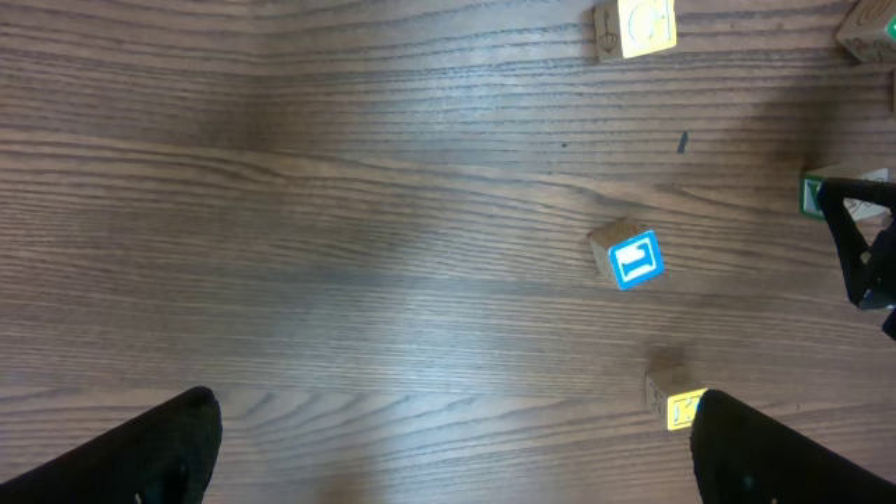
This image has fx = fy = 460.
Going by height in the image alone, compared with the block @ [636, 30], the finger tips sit lower.
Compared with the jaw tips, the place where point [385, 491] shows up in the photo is lower.
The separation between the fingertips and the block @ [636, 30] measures 22.5 cm.
